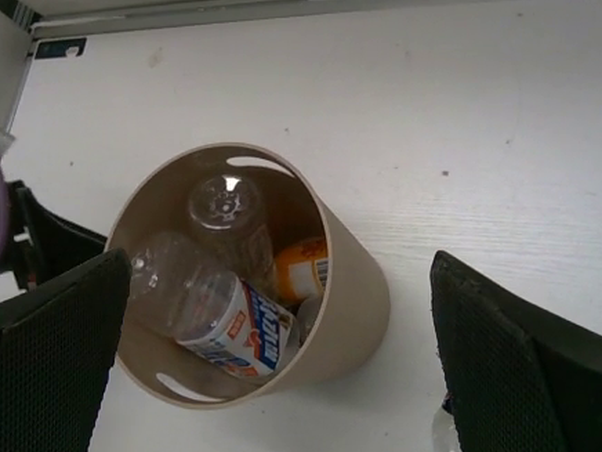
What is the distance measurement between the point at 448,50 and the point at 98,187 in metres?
0.51

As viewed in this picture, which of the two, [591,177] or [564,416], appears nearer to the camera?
[564,416]

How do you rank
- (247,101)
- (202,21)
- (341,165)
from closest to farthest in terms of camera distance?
(341,165) < (247,101) < (202,21)

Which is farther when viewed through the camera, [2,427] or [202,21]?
[202,21]

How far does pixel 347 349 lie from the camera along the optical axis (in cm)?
45.1

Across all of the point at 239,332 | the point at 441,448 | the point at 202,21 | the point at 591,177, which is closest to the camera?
the point at 239,332

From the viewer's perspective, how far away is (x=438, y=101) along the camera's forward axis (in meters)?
0.62

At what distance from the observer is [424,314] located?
567 millimetres

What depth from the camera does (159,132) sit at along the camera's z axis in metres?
0.76

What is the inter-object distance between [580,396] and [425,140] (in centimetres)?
56.8

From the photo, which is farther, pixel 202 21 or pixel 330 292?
pixel 202 21

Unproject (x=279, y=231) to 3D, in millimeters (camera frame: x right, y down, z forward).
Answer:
(-21, 5, 542)

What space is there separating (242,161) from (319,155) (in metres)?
0.17

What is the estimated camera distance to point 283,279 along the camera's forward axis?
55.4cm

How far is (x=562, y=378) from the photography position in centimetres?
7.3

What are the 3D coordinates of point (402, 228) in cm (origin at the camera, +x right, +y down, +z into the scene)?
(11.2, 0.3, 59.8)

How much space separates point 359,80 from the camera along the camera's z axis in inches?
26.10

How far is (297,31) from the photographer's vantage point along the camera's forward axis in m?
0.72

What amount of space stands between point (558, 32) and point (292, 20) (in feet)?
1.10

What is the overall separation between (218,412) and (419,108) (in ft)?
1.37

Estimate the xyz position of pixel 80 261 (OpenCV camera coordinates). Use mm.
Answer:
(-207, 34, 510)

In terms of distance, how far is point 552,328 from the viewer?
3.64 inches

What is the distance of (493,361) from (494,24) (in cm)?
60.9
